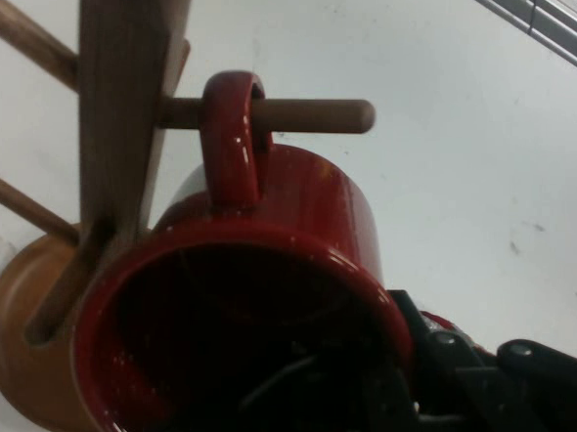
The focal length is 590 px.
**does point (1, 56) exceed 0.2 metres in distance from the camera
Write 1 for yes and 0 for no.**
1

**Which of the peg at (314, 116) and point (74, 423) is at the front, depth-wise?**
The peg at (314, 116) is nearer.

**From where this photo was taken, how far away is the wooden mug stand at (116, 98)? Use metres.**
Close to 0.162 metres.

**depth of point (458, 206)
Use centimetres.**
Depth: 54.2 centimetres.

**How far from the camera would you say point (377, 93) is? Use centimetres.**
I'd estimate 57.0 centimetres.

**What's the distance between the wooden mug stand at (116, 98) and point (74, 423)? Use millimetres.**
Approximately 275 millimetres.

